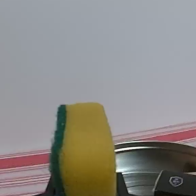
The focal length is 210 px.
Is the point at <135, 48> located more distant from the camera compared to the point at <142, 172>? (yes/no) Yes.
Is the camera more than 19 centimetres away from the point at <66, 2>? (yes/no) Yes.
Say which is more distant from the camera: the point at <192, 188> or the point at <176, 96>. point at <176, 96>
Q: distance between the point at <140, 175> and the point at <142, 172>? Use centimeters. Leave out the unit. 0.5
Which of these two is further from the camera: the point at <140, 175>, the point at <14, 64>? point at <14, 64>
